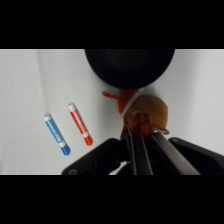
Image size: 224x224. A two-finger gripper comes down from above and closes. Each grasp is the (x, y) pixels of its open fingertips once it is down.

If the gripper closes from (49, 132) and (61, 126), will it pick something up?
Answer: Yes

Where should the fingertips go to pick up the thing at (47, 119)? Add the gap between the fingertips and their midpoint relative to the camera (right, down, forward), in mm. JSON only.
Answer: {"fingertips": [[52, 137], [64, 132]], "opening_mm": 39, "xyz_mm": [-151, 61, 337]}

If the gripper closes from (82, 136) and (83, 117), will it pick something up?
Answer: No

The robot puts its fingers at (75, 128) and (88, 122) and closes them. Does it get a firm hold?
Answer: Yes

